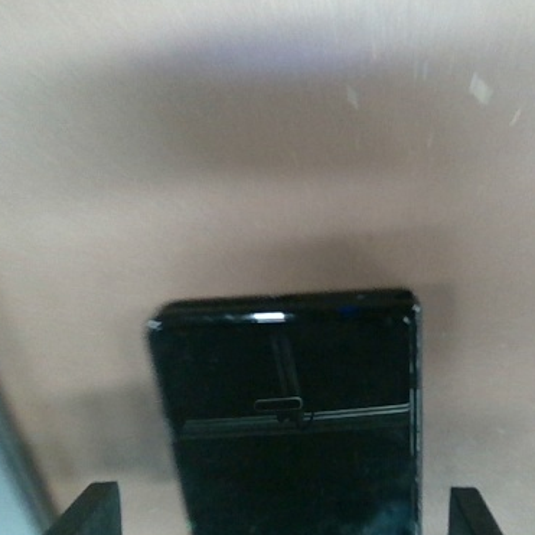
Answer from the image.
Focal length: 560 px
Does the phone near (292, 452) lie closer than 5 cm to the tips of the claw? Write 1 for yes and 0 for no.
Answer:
1
